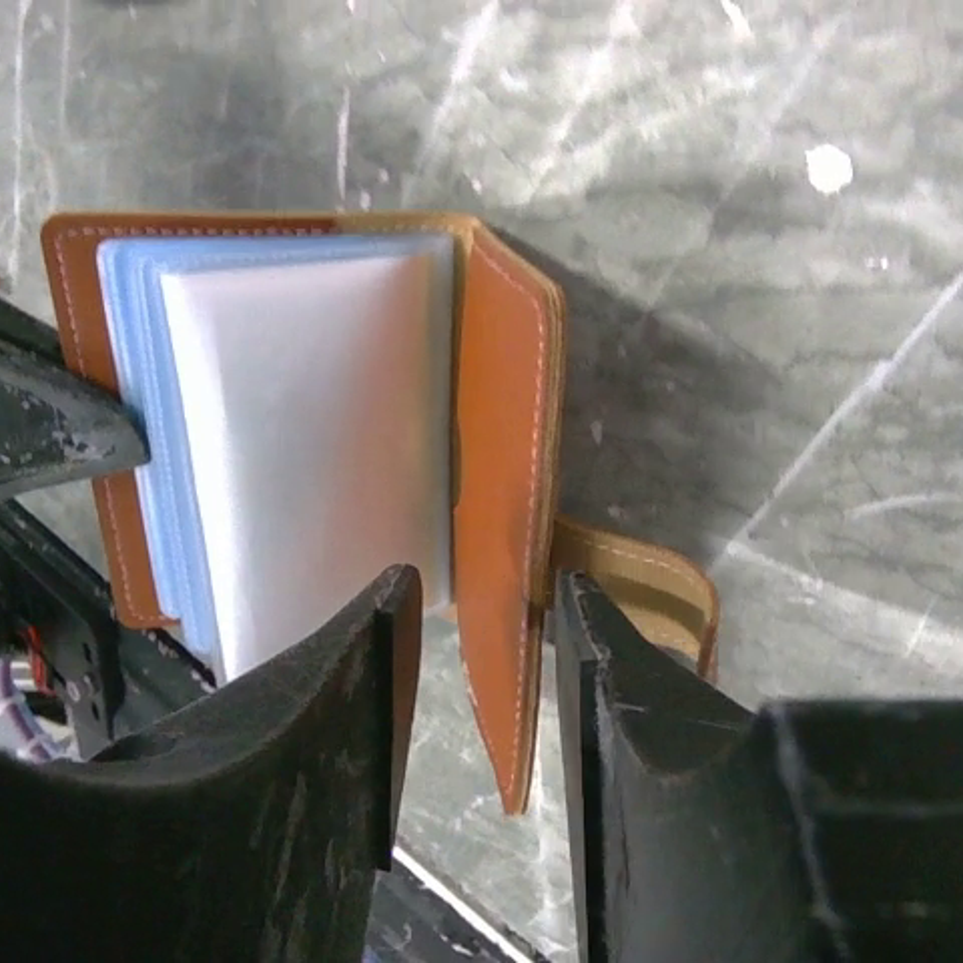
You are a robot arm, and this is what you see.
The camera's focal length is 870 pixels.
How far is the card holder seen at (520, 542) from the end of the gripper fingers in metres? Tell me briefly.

0.011 metres, roughly.

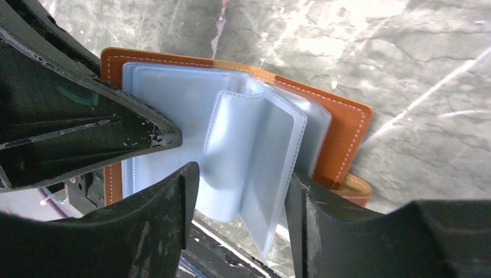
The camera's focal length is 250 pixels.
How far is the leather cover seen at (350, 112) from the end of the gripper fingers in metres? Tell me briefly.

0.070 metres, roughly.

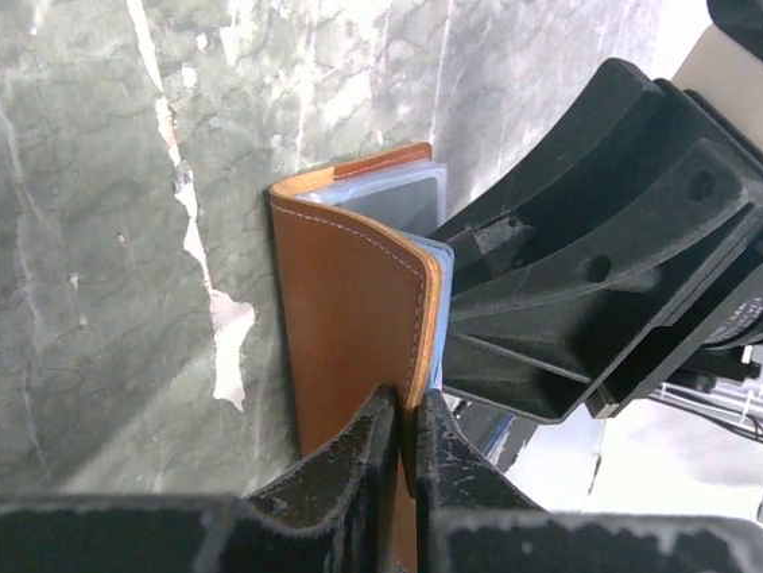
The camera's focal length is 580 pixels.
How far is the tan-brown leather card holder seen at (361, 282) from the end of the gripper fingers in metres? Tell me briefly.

0.031 metres, roughly.

